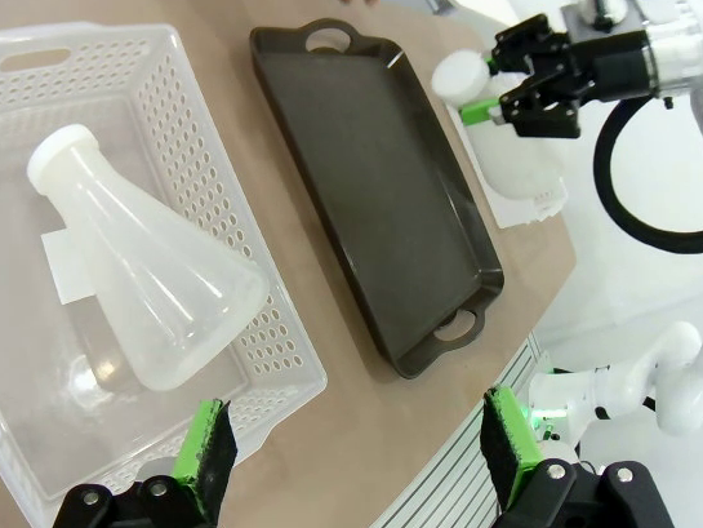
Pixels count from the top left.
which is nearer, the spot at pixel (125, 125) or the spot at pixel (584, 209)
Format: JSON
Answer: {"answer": "spot at pixel (125, 125)"}
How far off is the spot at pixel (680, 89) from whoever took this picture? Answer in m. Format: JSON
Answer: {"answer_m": 0.306}
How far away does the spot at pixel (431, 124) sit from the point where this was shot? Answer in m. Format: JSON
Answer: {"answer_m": 0.626}
